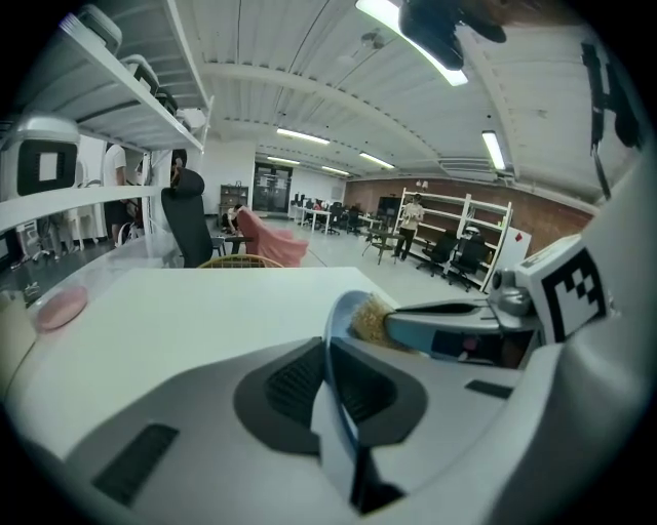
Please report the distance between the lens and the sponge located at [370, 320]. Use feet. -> ~0.5 ft
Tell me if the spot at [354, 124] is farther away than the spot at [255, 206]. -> no
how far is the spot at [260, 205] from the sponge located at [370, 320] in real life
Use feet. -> ~20.1 ft
